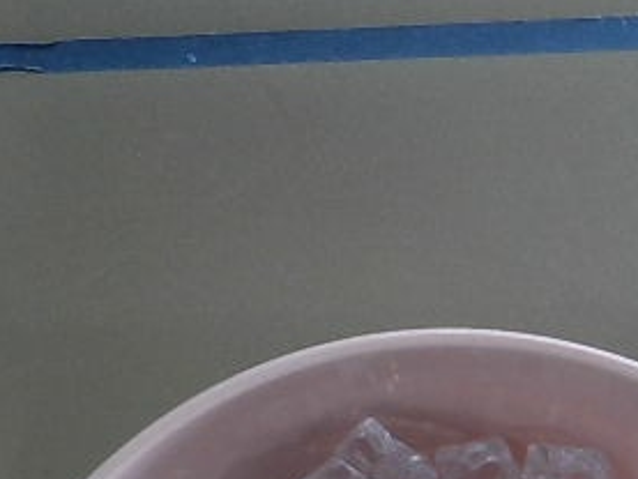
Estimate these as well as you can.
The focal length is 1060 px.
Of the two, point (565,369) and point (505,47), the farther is point (505,47).
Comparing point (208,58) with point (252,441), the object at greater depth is point (208,58).
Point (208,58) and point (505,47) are 4 inches apart.
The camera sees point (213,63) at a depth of 13 inches.
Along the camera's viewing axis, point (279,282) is 12 inches out.
